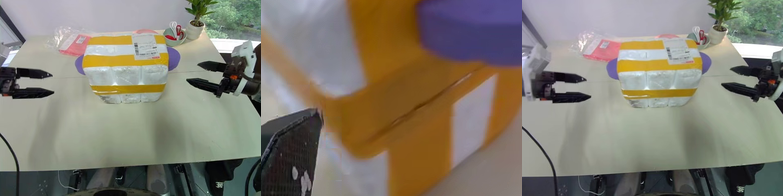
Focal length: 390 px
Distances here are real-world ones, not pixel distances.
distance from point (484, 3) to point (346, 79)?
I'd say 58 mm.
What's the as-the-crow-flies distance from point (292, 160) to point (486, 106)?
It comes to 184 mm.
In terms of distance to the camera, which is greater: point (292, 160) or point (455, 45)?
That would be point (455, 45).
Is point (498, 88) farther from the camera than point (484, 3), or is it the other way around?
The farther one is point (498, 88).
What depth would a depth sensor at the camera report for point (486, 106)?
About 246 mm from the camera.
